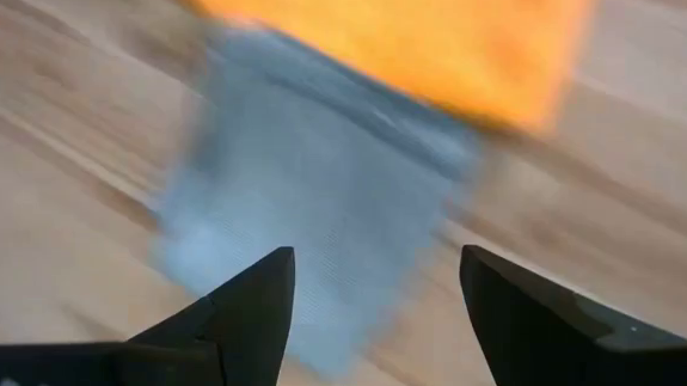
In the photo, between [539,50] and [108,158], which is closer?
[539,50]

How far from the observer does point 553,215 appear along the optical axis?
18.9cm

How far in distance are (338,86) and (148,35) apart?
0.445 feet

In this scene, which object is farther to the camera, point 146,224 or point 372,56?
point 146,224

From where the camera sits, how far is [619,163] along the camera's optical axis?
180mm

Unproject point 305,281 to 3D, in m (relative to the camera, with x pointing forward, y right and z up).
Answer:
(0.228, -0.022, -0.052)

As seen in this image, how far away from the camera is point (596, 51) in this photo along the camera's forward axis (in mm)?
179

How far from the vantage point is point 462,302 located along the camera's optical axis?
203 mm

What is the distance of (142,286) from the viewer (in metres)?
0.26

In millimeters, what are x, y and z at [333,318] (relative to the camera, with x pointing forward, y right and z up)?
(224, -5, -73)

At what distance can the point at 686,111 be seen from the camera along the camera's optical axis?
17.1 centimetres

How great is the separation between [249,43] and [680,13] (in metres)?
0.21

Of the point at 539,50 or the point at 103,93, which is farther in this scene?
the point at 103,93

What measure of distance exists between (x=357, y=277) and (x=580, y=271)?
11.2 cm

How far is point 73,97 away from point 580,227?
32.7cm

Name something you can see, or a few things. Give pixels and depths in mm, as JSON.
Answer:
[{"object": "orange towel", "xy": [399, 34], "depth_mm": 195}]

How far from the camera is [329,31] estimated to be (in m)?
0.21

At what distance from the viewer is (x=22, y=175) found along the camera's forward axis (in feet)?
0.95
